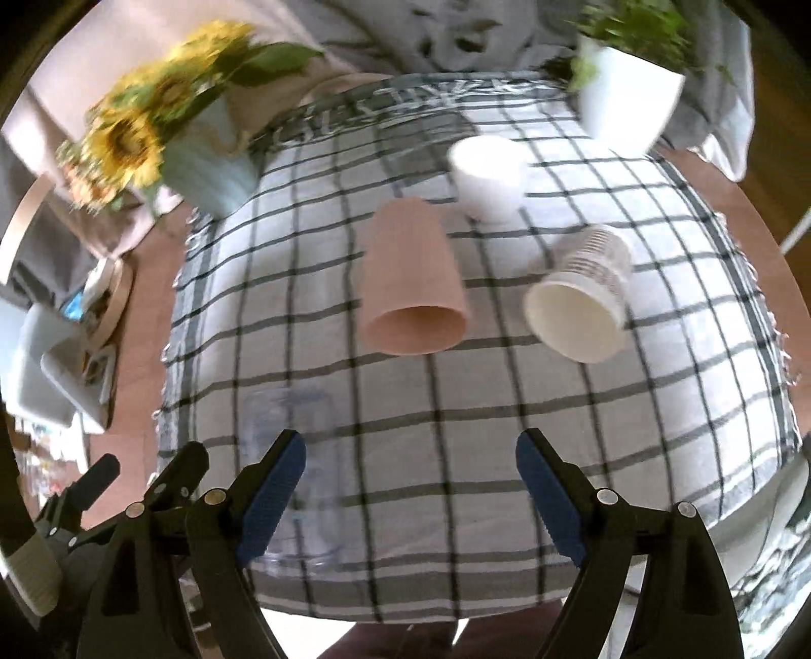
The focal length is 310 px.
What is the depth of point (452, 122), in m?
0.337
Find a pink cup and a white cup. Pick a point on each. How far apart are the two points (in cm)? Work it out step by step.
Pink cup: pixel (412, 289), depth: about 18.0 cm
White cup: pixel (576, 309), depth: about 18.3 cm
Difference in the image plane: about 10.7 cm
Depth difference = 18.3 - 18.0 = 0.3 cm
Total distance = sqrt(difference in the image plane^2 + depth difference^2) = sqrt(10.7^2 + 0.3^2) = 10.7 cm
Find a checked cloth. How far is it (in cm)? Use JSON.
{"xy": [294, 328], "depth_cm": 26.5}
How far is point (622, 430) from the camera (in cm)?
18.6
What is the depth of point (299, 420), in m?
0.234
